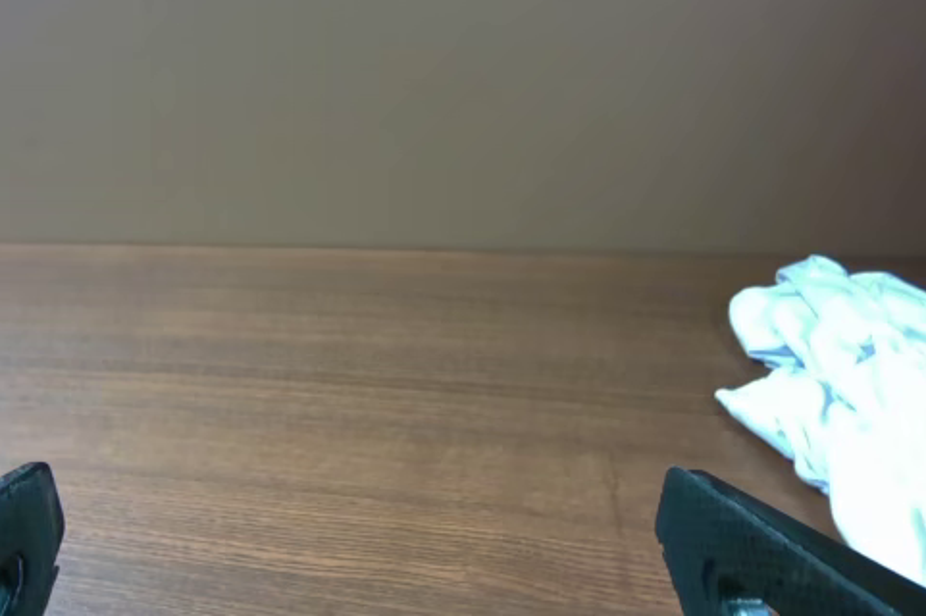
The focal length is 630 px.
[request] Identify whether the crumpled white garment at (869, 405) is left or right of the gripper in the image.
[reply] right
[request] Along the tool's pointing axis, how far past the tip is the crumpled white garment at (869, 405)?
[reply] 141mm or so.
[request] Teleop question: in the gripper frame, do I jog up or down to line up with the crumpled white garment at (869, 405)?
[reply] Move down.
